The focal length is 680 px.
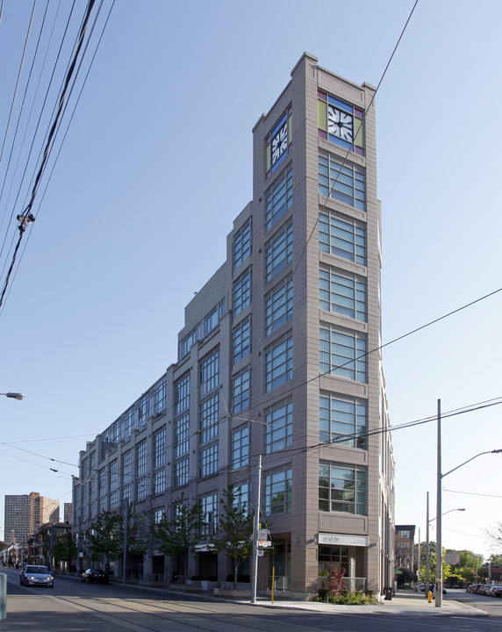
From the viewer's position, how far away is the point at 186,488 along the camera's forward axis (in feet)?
215

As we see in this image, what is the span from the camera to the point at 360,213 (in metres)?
48.9

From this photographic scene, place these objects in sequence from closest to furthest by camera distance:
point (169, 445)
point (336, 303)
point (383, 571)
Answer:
1. point (336, 303)
2. point (383, 571)
3. point (169, 445)

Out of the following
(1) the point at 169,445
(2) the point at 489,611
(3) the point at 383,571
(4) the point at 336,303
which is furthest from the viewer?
(1) the point at 169,445

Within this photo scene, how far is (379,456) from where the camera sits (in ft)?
156

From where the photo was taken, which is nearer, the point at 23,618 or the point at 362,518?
the point at 23,618

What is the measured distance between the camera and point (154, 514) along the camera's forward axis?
254ft

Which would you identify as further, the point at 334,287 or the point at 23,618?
the point at 334,287

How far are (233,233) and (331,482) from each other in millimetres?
25974

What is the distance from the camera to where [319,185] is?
156 ft

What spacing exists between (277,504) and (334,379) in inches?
363

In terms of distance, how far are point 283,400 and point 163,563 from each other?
124ft

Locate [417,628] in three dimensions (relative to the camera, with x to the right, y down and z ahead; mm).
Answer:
(5337, 10040, 21781)

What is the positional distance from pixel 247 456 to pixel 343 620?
26259mm

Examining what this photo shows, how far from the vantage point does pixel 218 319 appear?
6288cm

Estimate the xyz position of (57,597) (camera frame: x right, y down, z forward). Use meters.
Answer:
(-9.55, 13.88, 33.50)

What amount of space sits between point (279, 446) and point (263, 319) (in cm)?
1010

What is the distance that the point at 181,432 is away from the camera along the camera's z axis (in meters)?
70.2

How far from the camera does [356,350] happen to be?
153ft

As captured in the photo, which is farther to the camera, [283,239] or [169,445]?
[169,445]

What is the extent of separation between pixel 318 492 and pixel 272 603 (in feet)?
30.8

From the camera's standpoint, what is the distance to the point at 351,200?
48.9 m

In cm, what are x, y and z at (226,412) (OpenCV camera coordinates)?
(-198, 794, 5559)
